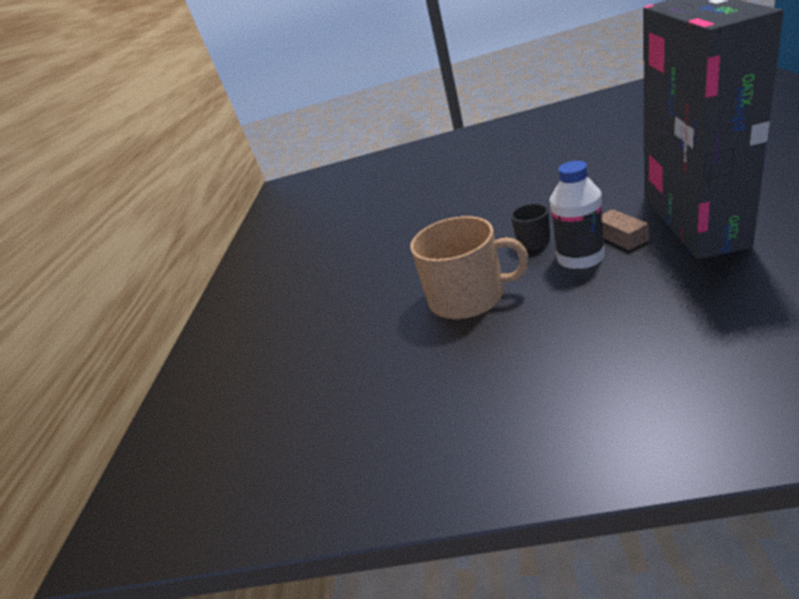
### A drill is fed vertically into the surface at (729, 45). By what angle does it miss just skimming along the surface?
About 0°

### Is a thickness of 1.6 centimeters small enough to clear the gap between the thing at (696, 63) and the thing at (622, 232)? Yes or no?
Yes

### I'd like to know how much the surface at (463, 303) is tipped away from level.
About 89°

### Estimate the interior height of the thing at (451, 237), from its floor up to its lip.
About 8.1 centimeters

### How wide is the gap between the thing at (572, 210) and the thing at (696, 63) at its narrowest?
About 8.5 centimeters

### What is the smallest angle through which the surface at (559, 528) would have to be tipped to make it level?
About 88°

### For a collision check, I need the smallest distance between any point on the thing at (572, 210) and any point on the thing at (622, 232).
About 1.7 centimeters

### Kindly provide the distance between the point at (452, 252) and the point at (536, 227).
About 11.2 centimeters

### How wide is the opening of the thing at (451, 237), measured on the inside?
About 9.1 centimeters

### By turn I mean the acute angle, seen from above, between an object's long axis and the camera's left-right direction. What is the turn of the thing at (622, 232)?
About 66°

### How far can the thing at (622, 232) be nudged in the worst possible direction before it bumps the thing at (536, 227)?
About 5.5 centimeters

